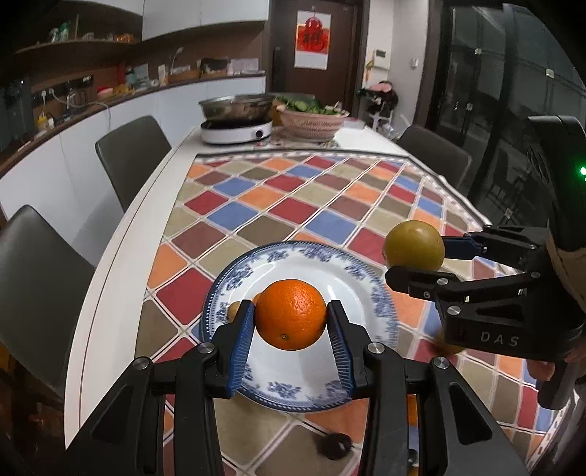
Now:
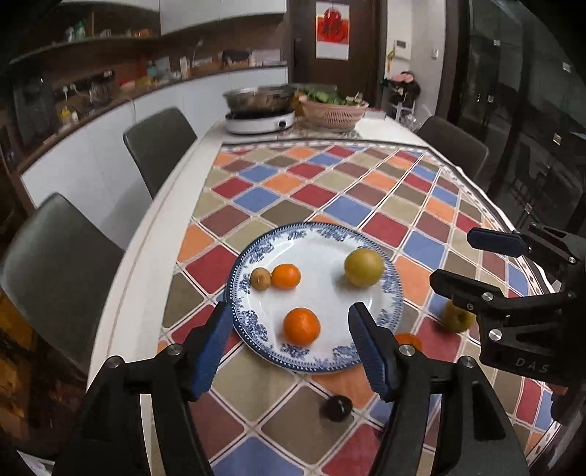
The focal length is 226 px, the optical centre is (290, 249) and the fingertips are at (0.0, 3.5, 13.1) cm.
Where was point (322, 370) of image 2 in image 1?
[317, 408]
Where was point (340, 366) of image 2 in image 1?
[336, 402]
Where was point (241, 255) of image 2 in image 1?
[217, 280]
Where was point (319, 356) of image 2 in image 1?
[311, 394]
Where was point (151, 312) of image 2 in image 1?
[122, 342]
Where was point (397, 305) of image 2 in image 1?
[392, 330]
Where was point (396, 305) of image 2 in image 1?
[391, 330]
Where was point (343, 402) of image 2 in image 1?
[342, 440]
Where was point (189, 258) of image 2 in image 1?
[160, 283]
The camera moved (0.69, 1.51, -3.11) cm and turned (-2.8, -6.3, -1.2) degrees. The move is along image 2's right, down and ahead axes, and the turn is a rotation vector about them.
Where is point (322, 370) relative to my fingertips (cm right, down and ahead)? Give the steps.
In image 1: (317, 408)
Lens distortion: too large to triangulate
Estimated depth: about 19.6 cm
Right of the camera: about 3.2 cm
Down from the camera: about 11.8 cm
Offset = (right, down, depth) - fingertips = (3.2, 11.8, 19.6) - (0.0, 3.5, 13.1) = (3.2, 8.3, 6.5) cm
If I closed now, would that point be between the fingertips? no
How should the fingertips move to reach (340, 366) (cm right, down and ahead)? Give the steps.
In image 1: (336, 402)
Lens distortion: too large to triangulate
Estimated depth: about 19.8 cm
Right of the camera: about 4.9 cm
Down from the camera: about 11.6 cm
Offset = (right, down, depth) - fingertips = (4.9, 11.6, 19.8) - (0.0, 3.5, 13.1) = (4.9, 8.1, 6.7) cm
If I closed now, would that point be between the fingertips? no
